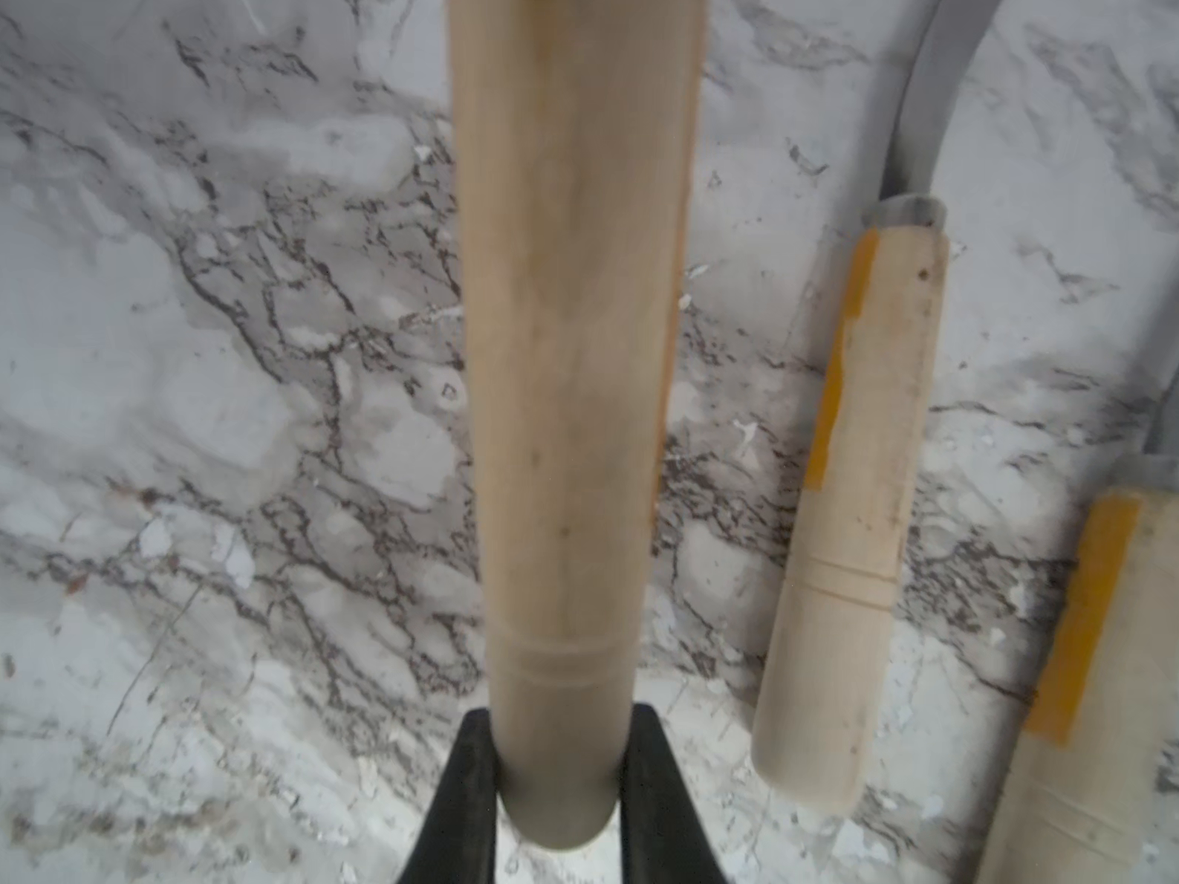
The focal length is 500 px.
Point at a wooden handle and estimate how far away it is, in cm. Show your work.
Location: (827, 659)
Edges: (798, 800), (917, 226)
Size in pixels = √((917 − 798)² + (800 − 226)²) = 586 px
Real size ≈ 12.8 cm
Distance from the camera = focal length × real size / size in pixels = 500 × 12.8 / 586 = 10.9 cm
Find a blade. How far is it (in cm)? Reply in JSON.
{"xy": [922, 145], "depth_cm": 13.8}
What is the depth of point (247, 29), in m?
0.123
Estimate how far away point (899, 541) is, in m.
0.114
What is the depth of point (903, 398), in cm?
11.6
